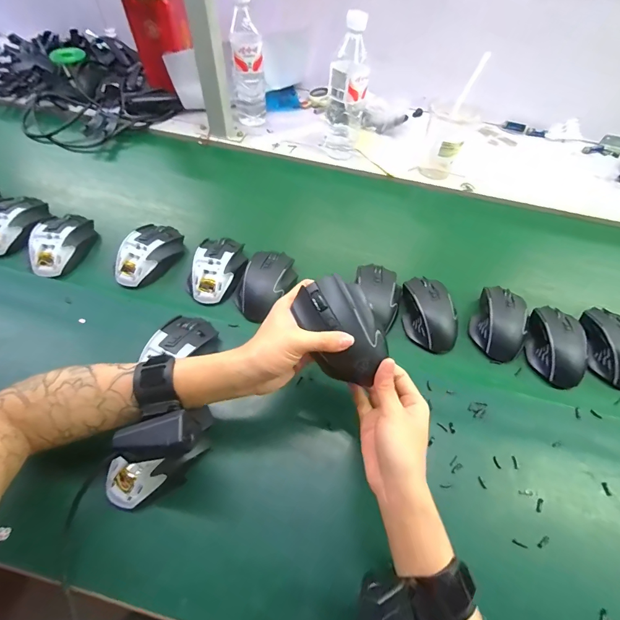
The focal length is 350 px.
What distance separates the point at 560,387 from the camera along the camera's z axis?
17.69 inches

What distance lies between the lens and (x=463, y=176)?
0.703 m

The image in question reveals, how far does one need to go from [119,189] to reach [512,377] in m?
0.755

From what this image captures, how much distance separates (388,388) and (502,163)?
2.121 feet

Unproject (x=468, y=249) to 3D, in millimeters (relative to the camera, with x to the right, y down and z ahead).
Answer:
(346, -133, 762)

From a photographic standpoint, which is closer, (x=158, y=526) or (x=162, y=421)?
(x=162, y=421)

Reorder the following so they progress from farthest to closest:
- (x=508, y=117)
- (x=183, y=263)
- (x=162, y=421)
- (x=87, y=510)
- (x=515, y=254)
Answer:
1. (x=508, y=117)
2. (x=515, y=254)
3. (x=183, y=263)
4. (x=87, y=510)
5. (x=162, y=421)

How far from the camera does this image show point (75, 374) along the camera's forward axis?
334mm

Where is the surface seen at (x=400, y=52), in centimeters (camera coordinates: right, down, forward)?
(20.5, -58.2, 79.2)

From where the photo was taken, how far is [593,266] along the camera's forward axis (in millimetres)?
617

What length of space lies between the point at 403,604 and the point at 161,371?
26.6 cm

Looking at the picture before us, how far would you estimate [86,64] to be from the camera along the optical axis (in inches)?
31.11

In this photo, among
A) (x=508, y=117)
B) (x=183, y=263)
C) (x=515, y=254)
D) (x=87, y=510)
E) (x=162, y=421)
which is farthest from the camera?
(x=508, y=117)

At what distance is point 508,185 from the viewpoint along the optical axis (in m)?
0.701

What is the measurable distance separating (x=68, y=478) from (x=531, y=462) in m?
0.501

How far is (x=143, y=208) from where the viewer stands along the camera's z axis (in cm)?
61.3

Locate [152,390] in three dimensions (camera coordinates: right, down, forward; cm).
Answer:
(-14.1, 7.2, 32.3)

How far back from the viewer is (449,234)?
2.560 ft

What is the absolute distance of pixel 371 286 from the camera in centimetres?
49.1

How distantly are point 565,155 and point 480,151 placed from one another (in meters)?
0.199

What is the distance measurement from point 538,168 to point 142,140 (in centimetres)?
81.9

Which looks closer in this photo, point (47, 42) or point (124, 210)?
point (124, 210)

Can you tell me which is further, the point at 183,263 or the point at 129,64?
the point at 129,64
